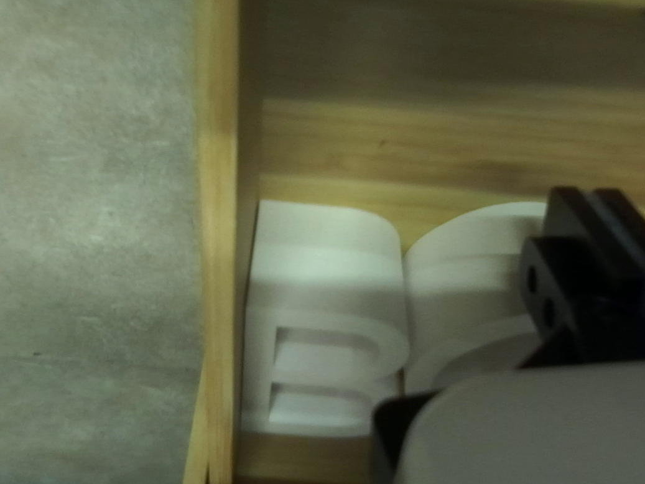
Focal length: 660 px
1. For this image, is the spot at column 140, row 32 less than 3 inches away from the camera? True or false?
False.
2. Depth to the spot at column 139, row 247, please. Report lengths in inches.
9.2 inches or so.
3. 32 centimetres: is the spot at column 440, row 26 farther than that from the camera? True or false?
False.
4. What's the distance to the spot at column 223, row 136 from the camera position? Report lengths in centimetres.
About 10.1 centimetres.
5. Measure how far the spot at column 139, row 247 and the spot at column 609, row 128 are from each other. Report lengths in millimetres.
About 155 millimetres, straight-line.
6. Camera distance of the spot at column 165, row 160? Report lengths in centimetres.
Depth: 20.1 centimetres.
